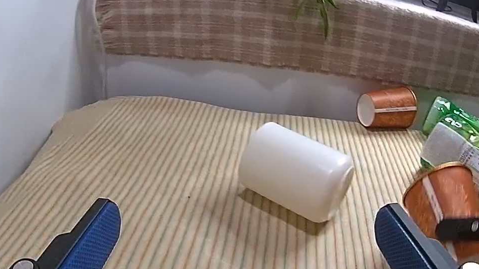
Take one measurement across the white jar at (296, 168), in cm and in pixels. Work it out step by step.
Actual size ≈ 7.0 cm
Edges: (279, 205), (310, 138)
Size in the image = √((310 - 279)² + (205 - 138)²) = 74 px
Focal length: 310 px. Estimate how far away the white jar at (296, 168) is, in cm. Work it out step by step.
Distance = focal length × actual size / size in the image = 310 × 7.0 / 74 = 29.3 cm
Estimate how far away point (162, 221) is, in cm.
27.4
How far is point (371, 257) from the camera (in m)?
0.250
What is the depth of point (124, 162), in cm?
34.9
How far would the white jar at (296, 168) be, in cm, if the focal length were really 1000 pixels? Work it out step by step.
Distance = focal length × actual size / size in the image = 1000 × 7.0 / 74 = 94.6 cm
